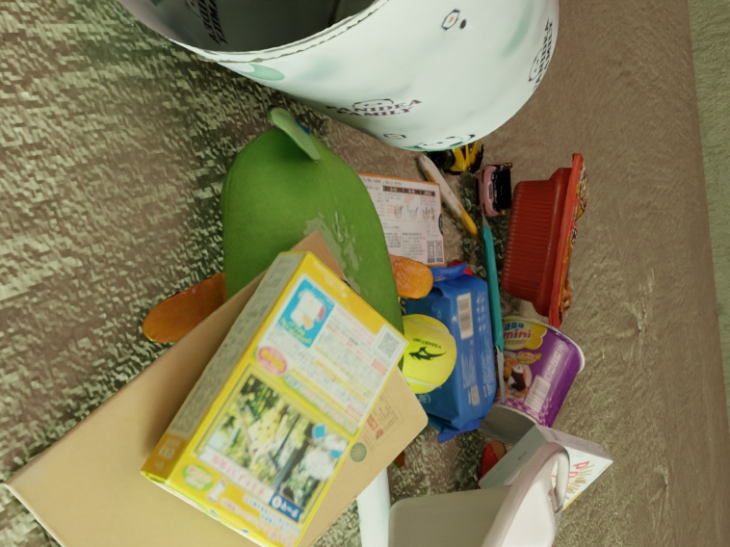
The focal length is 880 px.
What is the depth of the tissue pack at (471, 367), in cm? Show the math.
Opposite edges: (440, 267), (466, 432)
Real size ≈ 15.0 cm
Size in pixels = √((466 - 440)² + (432 - 267)²) = 167 px
Distance from the camera = focal length · real size / size in pixels = 880 · 15.0 / 167 = 79.0 cm
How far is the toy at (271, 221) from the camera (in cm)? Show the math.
Opposite edges: (141, 325), (402, 323)
Real size ≈ 16.6 cm
Size in pixels = √((402 - 141)² + (325 - 323)²) = 261 px
Distance from the camera = focal length · real size / size in pixels = 880 · 16.6 / 261 = 56.0 cm
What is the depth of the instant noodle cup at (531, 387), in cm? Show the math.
Opposite edges: (539, 320), (512, 443)
Real size ≈ 12.7 cm
Size in pixels = √((539 - 512)² + (443 - 320)²) = 126 px
Distance from the camera = focal length · real size / size in pixels = 880 · 12.7 / 126 = 88.7 cm
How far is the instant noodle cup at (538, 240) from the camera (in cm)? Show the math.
Opposite edges: (578, 153), (550, 324)
Real size ≈ 19.0 cm
Size in pixels = √((578 - 550)² + (324 - 153)²) = 173 px
Distance from the camera = focal length · real size / size in pixels = 880 · 19.0 / 173 = 96.6 cm
